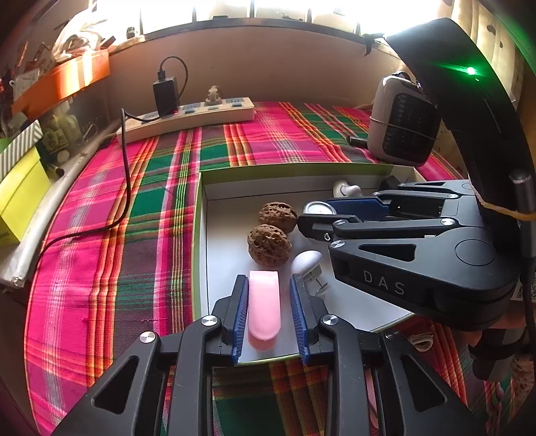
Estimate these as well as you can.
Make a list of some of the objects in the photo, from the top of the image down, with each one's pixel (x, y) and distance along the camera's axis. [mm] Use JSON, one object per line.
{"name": "black power adapter", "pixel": [167, 96], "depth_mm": 266}
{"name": "white plug", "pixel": [213, 98], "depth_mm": 307}
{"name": "white power strip", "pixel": [231, 110], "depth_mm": 300}
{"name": "gray black speaker", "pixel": [404, 124], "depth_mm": 209}
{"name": "shallow white box", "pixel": [230, 200], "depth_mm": 188}
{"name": "brown walnut", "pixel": [268, 246], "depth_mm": 131}
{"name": "pink eraser", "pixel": [264, 318], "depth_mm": 100}

